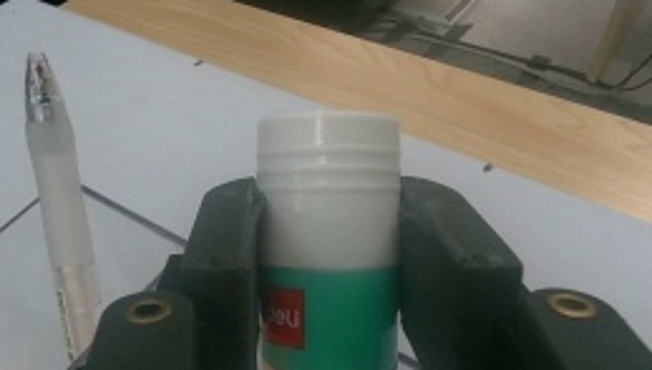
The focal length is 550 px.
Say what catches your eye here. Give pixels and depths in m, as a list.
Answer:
- white pen (61, 222): 0.138 m
- glue stick (328, 315): 0.084 m

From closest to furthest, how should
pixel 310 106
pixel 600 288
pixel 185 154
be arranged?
pixel 600 288
pixel 185 154
pixel 310 106

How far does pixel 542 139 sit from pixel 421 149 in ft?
0.275

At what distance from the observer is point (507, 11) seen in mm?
1776

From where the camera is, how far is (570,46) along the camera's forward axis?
1623 mm

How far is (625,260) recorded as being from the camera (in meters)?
0.248

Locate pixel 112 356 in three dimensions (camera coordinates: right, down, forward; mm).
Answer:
(-24, 19, 59)

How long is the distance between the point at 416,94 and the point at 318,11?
1208mm

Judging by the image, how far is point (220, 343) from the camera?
73 millimetres

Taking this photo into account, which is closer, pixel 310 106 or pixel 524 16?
pixel 310 106

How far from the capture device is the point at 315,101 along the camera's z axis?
368 millimetres

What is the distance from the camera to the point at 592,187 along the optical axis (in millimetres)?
308

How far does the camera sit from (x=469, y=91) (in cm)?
37.1

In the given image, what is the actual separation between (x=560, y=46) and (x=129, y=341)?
5.747 feet

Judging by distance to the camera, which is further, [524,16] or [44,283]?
[524,16]

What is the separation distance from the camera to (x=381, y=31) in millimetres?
1696

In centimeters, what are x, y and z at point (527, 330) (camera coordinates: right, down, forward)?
(2.6, 1.9, 7.0)

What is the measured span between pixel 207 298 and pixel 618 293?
0.716 feet
